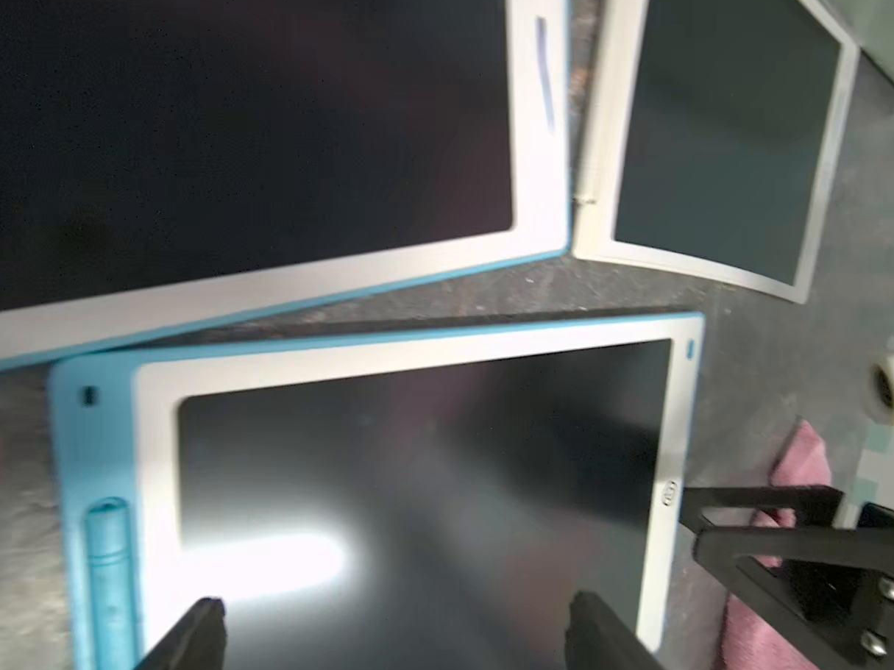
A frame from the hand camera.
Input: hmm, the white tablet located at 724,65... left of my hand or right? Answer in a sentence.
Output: That's right.
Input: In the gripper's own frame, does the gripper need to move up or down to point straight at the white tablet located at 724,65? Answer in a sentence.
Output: The gripper should go up.
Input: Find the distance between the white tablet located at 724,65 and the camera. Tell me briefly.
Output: Looks like 0.237m.
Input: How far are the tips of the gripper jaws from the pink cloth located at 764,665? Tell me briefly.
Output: About 0.376m from the pink cloth.
